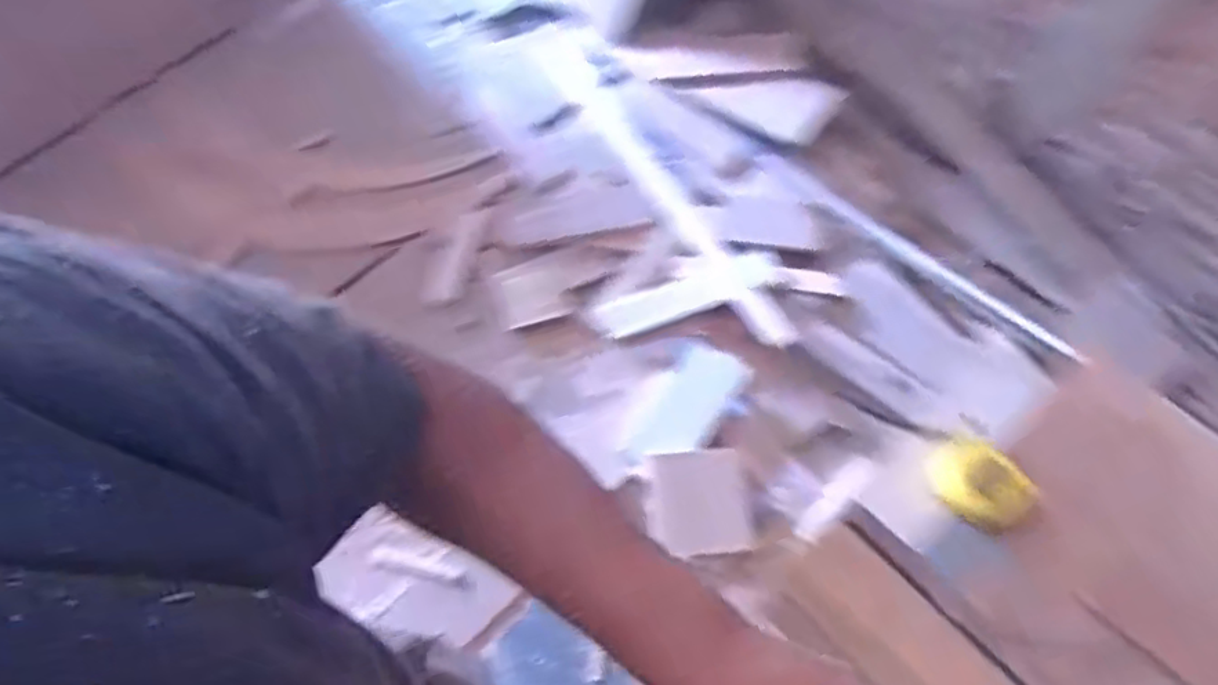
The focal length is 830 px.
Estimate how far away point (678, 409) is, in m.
1.521
